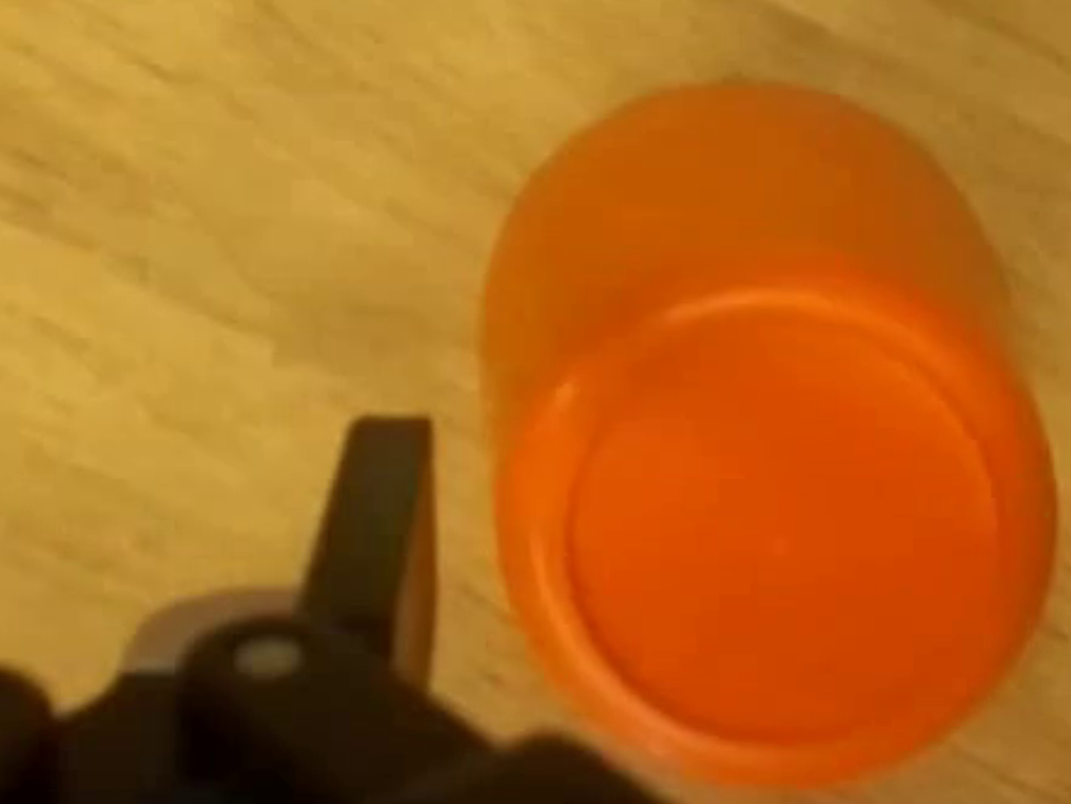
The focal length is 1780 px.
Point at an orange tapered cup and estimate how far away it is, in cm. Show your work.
Pixel: (775, 521)
Edges: (491, 460), (1035, 410)
Span in the image = √((1035 - 491)² + (460 - 410)²) = 546 px
True span ≈ 5.4 cm
Depth = focal length × true span / span in the image = 1780 × 5.4 / 546 = 17.6 cm
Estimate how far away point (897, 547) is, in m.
0.175
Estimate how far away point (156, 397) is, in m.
0.266
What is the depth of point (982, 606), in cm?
17.6
